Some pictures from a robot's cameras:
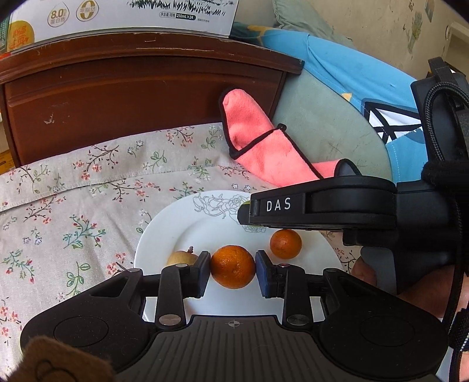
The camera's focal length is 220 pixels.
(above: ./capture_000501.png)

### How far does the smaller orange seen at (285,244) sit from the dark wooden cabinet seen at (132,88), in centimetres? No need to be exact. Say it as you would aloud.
twenty-five centimetres

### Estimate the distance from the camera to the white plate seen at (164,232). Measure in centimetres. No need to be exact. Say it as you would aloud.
nineteen centimetres

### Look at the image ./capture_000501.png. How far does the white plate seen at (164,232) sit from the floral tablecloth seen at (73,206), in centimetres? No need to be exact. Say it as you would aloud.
twelve centimetres

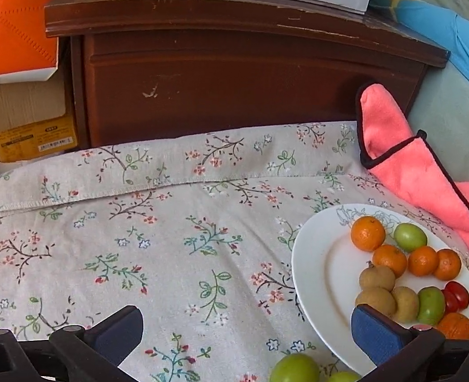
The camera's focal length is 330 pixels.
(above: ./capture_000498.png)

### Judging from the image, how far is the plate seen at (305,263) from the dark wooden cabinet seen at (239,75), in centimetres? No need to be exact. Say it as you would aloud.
twenty centimetres

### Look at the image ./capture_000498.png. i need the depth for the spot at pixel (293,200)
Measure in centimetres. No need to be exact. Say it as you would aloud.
thirty-four centimetres

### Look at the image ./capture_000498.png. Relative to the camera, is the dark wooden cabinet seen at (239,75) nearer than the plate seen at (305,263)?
no

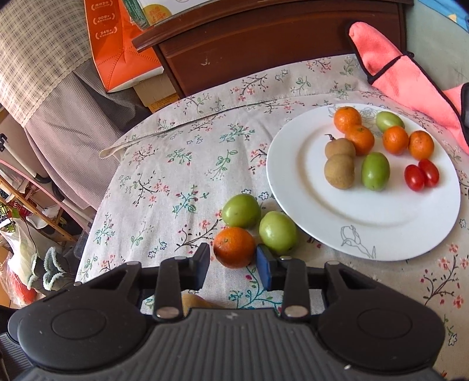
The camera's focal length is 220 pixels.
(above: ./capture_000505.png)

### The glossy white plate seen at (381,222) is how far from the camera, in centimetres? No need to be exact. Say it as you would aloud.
fourteen centimetres

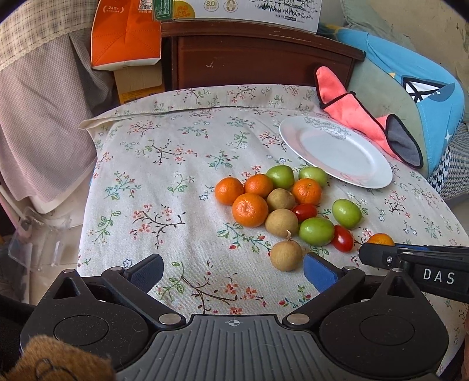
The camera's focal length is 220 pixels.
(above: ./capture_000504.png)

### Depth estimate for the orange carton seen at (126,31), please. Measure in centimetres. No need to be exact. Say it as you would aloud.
thirty-three centimetres

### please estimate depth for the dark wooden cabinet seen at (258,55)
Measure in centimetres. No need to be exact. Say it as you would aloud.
thirty-eight centimetres

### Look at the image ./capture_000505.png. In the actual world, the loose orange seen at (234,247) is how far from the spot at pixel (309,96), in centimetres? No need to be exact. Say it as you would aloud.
twenty-seven centimetres

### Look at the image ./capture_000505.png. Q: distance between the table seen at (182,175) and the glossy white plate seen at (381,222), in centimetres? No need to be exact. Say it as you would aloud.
twenty-two centimetres

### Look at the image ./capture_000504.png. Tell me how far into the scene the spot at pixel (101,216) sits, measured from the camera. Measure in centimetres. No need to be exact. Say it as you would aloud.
twenty-one centimetres

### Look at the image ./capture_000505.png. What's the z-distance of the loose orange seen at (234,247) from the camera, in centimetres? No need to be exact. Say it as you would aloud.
fifteen centimetres

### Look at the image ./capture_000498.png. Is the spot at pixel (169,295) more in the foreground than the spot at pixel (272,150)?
yes

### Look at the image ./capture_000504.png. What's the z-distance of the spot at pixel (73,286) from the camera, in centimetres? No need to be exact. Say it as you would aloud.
seven centimetres

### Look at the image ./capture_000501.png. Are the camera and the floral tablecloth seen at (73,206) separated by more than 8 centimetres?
yes

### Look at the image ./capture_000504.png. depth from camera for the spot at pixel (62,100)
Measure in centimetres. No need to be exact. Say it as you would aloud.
thirty-three centimetres

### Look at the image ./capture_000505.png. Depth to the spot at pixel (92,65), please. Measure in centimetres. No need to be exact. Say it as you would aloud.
thirty-nine centimetres

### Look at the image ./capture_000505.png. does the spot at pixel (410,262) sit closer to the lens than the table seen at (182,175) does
yes

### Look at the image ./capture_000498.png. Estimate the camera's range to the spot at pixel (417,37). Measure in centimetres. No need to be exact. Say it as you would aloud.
thirty-seven centimetres

